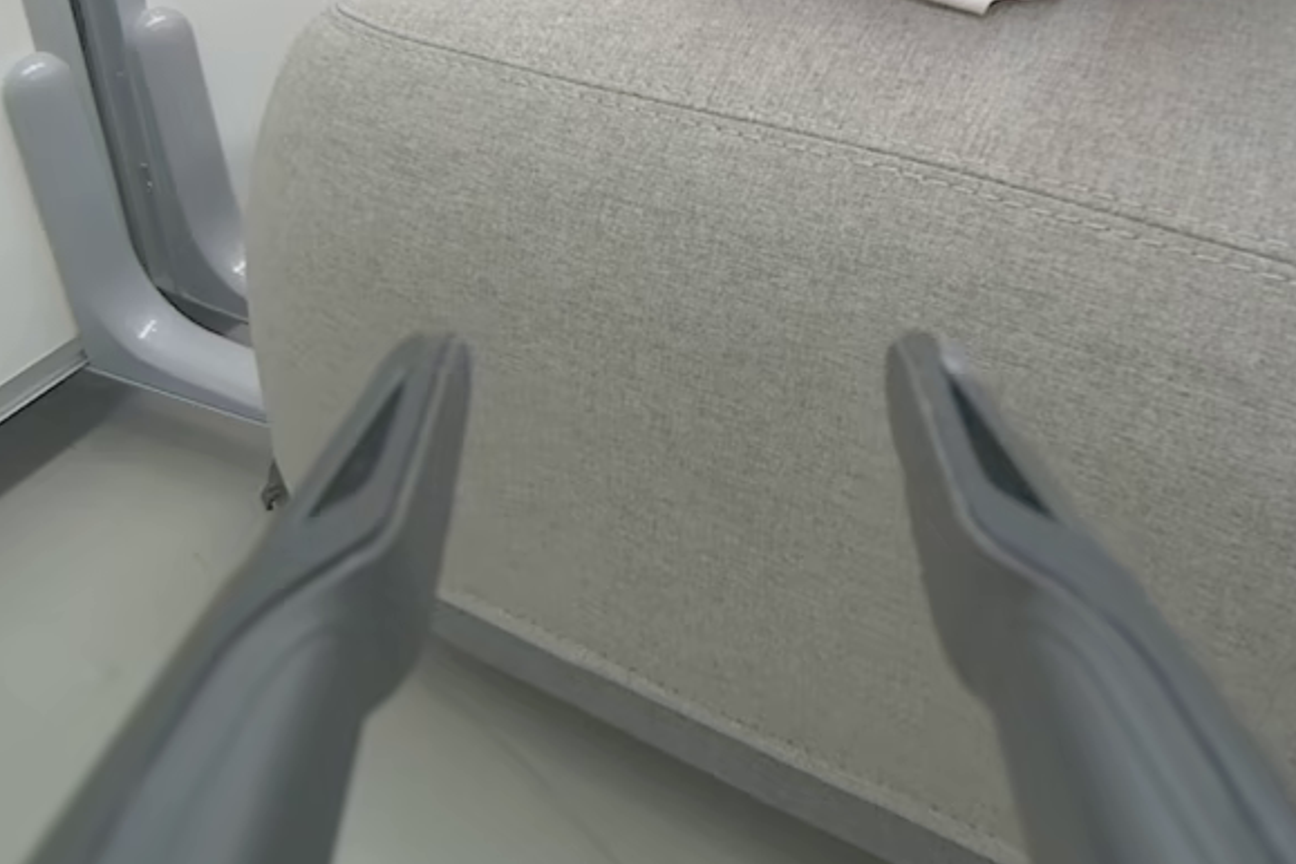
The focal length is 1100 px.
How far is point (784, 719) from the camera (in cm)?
37.4
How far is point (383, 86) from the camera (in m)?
0.36
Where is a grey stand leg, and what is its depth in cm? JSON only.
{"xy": [142, 339], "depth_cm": 63.8}
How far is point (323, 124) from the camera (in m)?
0.38
